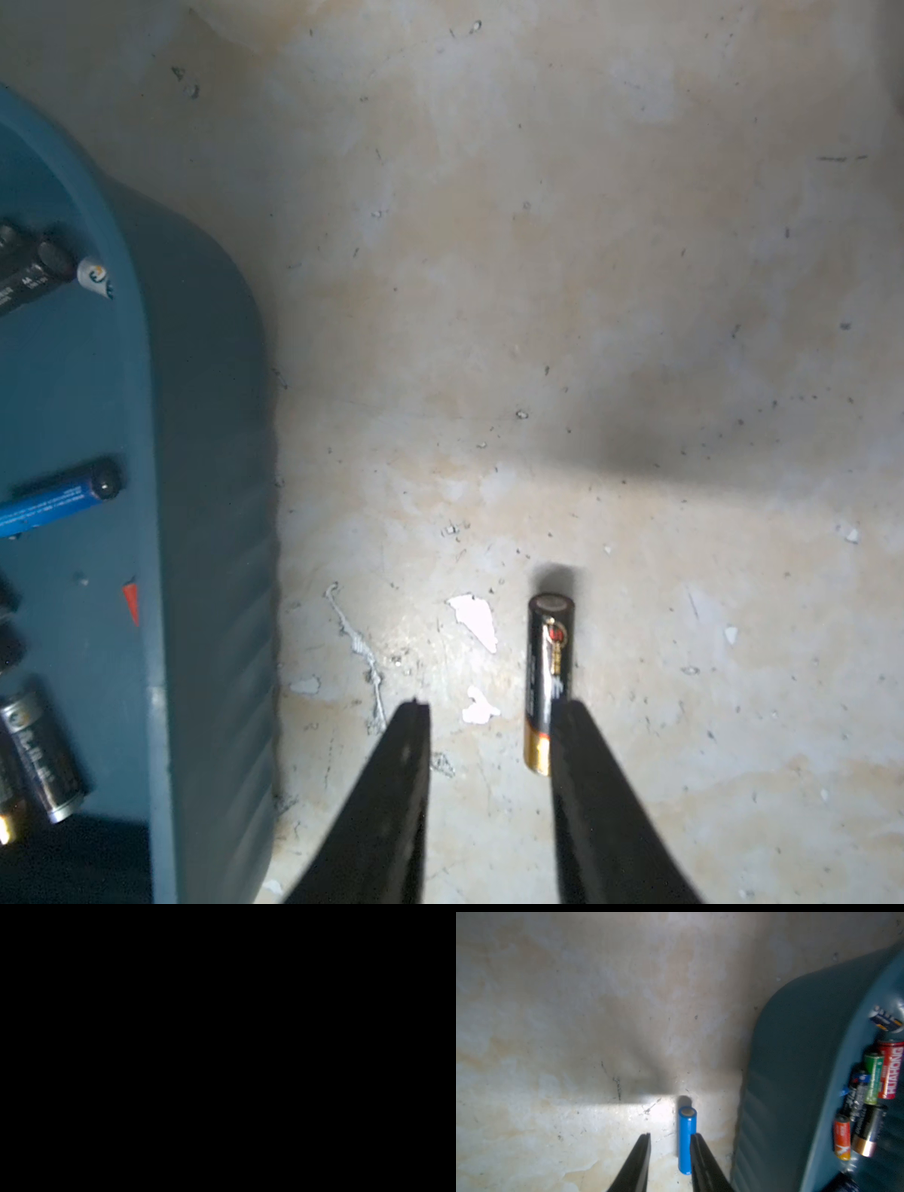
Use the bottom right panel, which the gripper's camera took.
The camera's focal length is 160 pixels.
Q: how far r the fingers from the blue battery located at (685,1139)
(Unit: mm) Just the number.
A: 22
